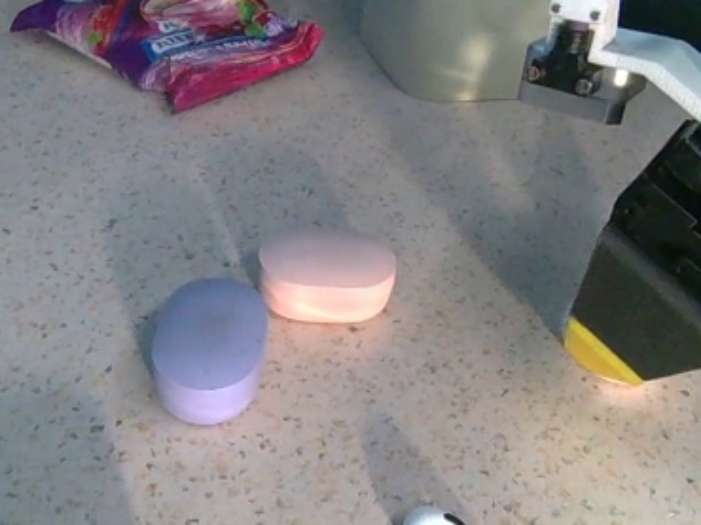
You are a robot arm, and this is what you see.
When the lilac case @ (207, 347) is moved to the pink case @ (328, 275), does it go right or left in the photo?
Right.
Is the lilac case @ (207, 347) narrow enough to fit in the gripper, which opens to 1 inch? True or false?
False.
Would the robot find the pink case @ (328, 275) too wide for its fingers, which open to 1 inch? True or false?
True.
